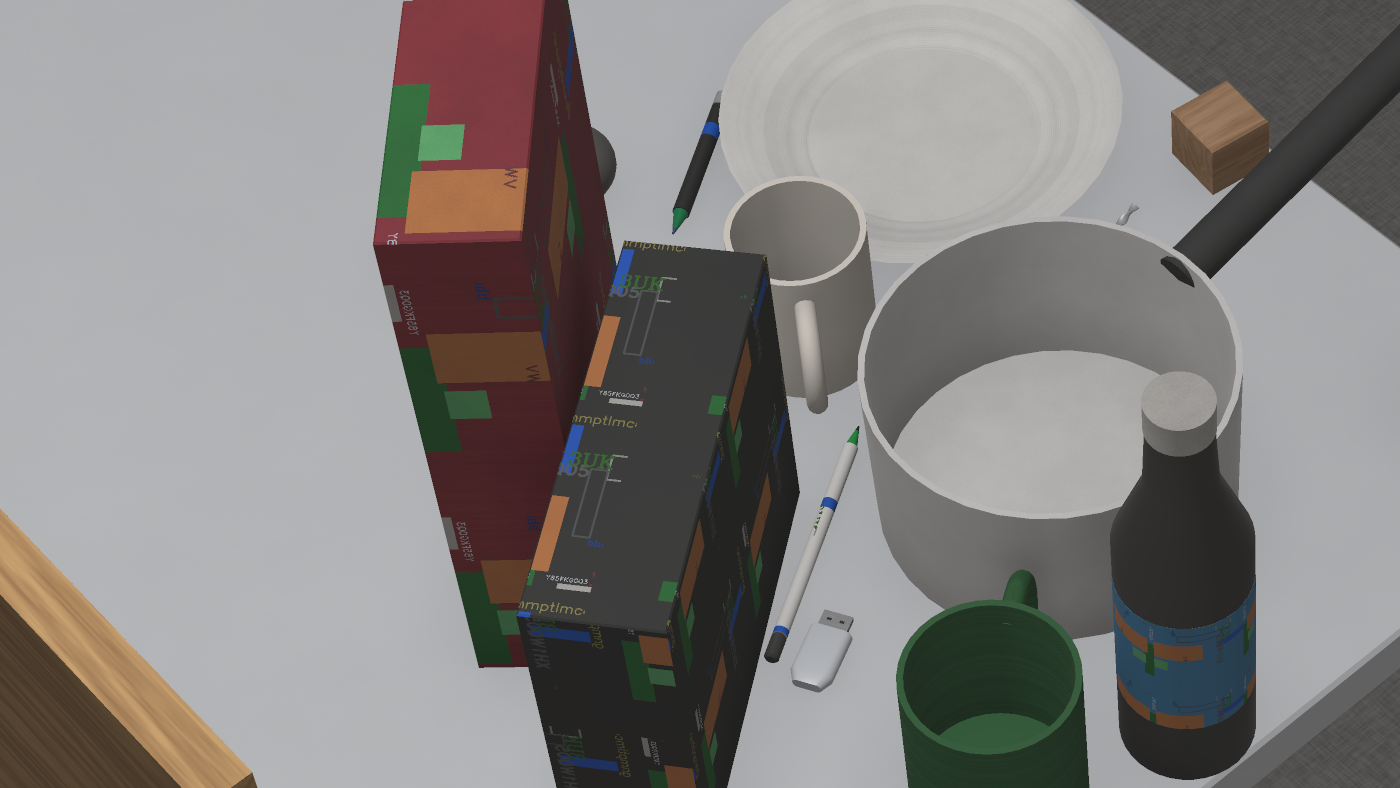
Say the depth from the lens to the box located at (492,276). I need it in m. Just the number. 1.76
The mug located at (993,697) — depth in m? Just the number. 1.93
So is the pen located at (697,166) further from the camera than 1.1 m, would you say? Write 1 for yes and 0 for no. 1
